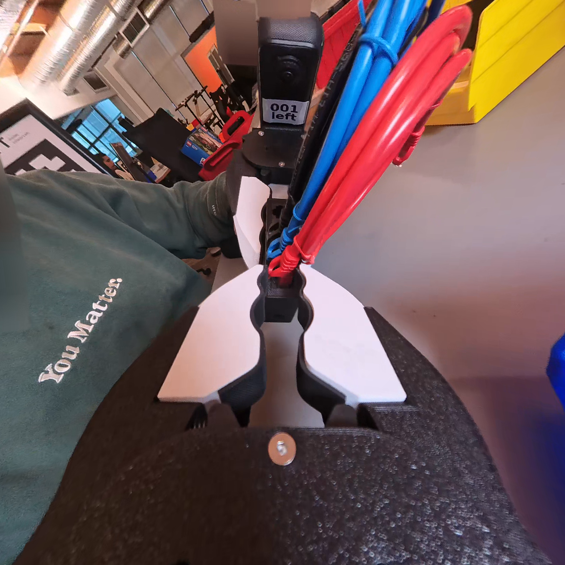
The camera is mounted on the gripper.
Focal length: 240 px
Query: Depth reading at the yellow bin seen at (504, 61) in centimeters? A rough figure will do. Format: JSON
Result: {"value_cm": 25}
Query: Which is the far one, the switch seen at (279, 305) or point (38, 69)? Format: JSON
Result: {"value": "point (38, 69)"}
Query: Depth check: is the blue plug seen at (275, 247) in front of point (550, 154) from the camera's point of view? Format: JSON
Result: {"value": true}
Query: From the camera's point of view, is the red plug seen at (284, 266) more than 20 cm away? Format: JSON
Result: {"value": false}
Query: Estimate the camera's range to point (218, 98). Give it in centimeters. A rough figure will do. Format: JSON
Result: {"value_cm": 409}
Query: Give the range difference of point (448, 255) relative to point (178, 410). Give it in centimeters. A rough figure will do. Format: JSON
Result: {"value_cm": 14}
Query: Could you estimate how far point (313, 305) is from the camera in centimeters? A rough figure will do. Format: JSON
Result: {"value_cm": 10}
